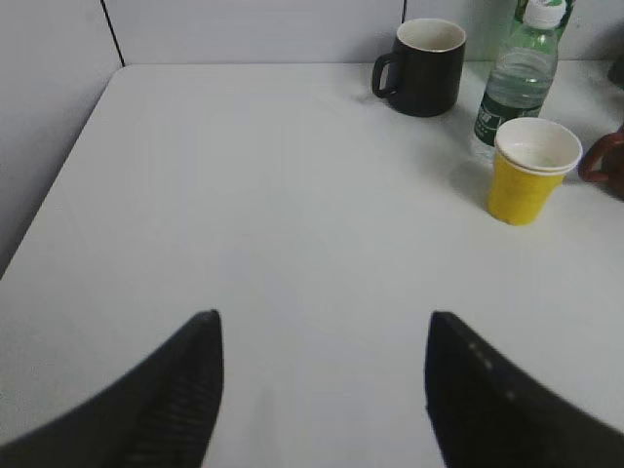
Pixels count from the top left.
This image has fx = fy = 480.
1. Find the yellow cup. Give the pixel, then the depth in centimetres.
(x=531, y=171), 41 cm
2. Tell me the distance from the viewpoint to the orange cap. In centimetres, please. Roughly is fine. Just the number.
Can't see any orange cap.
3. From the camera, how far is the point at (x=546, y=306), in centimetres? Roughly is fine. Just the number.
40
